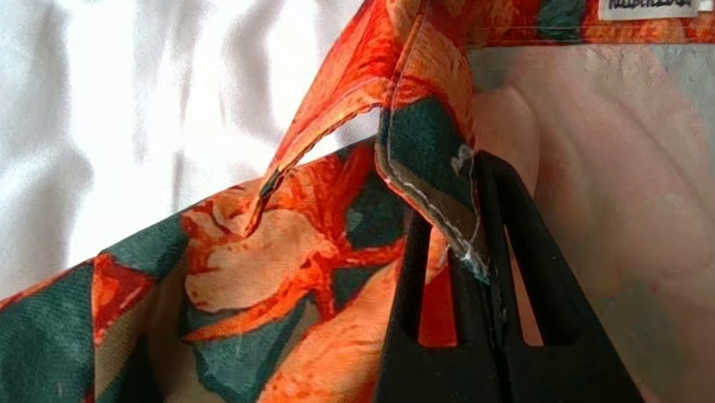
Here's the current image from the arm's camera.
For the surface at column 694, row 73 and the surface at column 201, row 156, how much farther from the camera is the first (inches)? Answer in a sentence. -> Depth-wise, the surface at column 694, row 73 exceeds the surface at column 201, row 156 by 1.6 inches.
Judging by depth only, is the surface at column 247, row 375 nearer to the viewer than the surface at column 659, row 262? (Y/N) -> Y
Looking at this photo, what's the depth of the surface at column 259, row 195 (inches)? Answer in a sentence. -> The distance from the camera to the surface at column 259, row 195 is 6.7 inches.
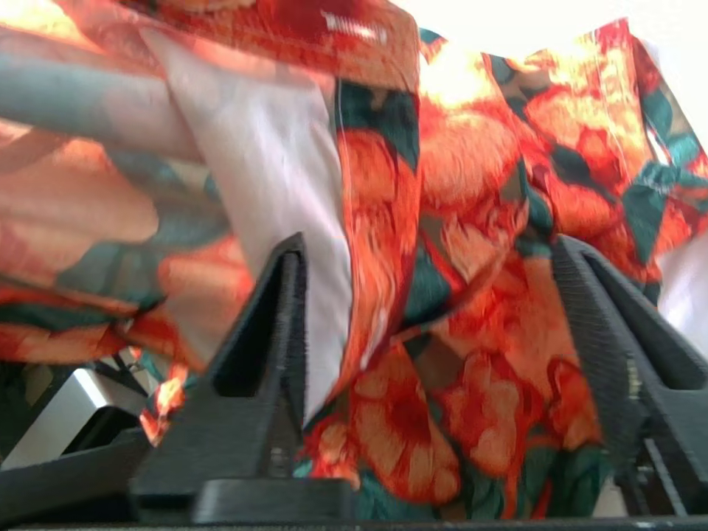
For the surface at column 110, row 450 and the surface at column 700, row 98, how much farther from the camera is the first (inches)? Answer in a sentence. -> Depth-wise, the surface at column 110, row 450 exceeds the surface at column 700, row 98 by 8.2 inches.
Judging by depth only, is the surface at column 678, row 278 nearer to the viewer than the surface at column 105, row 391? (Y/N) -> Y
Looking at this photo, what's the depth of the surface at column 77, row 419 (inches)? Answer in a sentence. -> The distance from the camera to the surface at column 77, row 419 is 19.6 inches.
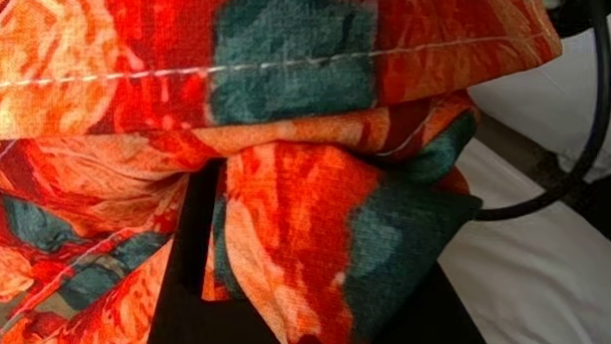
For the surface at column 538, row 103 and the surface at column 492, row 280, how much farther from the camera is the first (inches)? Answer in a sentence. -> Depth-wise, the surface at column 538, row 103 exceeds the surface at column 492, row 280 by 23.3 inches.
Looking at this photo, what's the depth of the surface at column 463, row 278 (inches)? Answer in a sentence. -> The distance from the camera to the surface at column 463, row 278 is 23.0 inches.
